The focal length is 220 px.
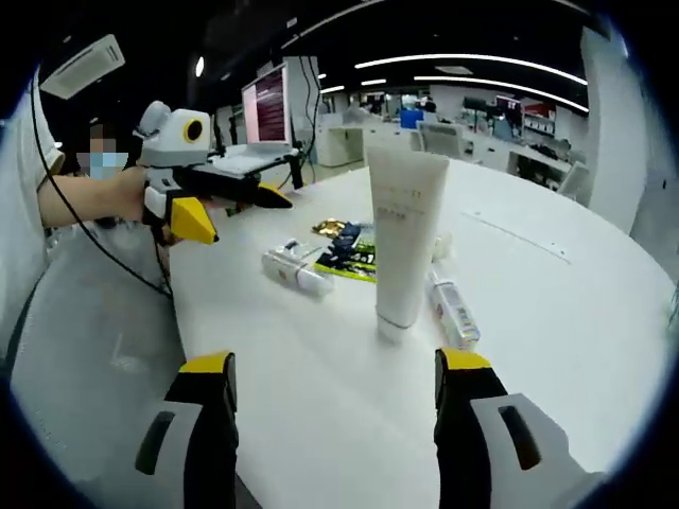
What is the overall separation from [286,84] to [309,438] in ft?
2.126

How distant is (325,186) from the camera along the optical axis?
67.7cm

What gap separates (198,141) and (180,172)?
40mm

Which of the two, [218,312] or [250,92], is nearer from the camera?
[218,312]

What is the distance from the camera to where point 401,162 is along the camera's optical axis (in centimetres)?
13.2

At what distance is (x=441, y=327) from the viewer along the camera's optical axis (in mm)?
230

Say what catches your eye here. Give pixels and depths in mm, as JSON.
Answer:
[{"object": "monitor", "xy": [266, 107], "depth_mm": 529}, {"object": "tall white tube", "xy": [407, 239], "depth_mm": 154}]

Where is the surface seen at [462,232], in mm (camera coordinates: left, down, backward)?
(-246, -45, -386)

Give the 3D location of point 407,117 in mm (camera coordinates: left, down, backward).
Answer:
(-888, -1696, -2275)

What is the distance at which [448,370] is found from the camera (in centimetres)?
8.3

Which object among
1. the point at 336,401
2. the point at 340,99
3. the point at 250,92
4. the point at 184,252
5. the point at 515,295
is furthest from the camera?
the point at 340,99

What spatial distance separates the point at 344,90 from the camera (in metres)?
4.675

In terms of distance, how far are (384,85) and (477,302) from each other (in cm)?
623.6

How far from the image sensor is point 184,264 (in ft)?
1.324

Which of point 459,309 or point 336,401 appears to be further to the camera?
point 459,309

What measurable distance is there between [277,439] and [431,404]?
144 mm

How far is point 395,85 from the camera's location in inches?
173.99

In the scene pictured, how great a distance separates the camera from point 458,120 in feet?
14.567
